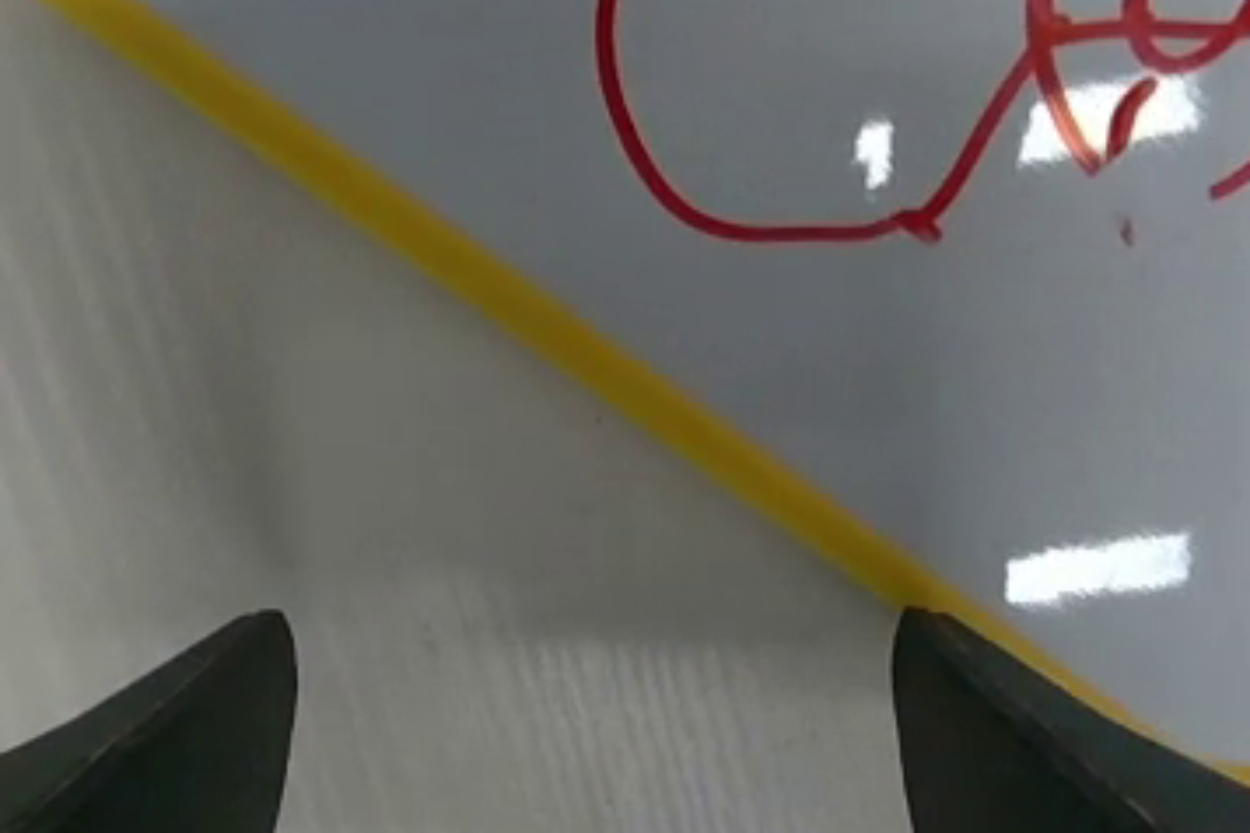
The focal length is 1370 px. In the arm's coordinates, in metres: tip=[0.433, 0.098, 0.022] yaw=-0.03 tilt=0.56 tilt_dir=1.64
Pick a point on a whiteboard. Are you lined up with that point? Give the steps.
Whiteboard: at (1080, 96)
Spot straight below the gripper: (592, 619)
Error right in the picture ≈ 0.050 m
Error up in the picture ≈ 0.058 m
Picture right, in the arm's axes = (cos(yaw), sin(yaw)) = (cos(-0.03), sin(-0.03)) = (1.000, -0.030)
Picture up, in the arm's axes = (-sin(yaw), cos(yaw)) = (0.030, 1.000)
Move = error right × picture right + error up × picture up = 0.050 × (1.000, -0.030) + 0.058 × (0.030, 1.000) = (0.052, 0.057) m
New position = tip + move = (0.433, 0.098) + (0.052, 0.057) = (0.485, 0.155) m
Length of the move = √(0.052² + 0.057²) = 0.077 m
Lined up (within 0.02 m)? 0.077 ≥ 0.02, so no
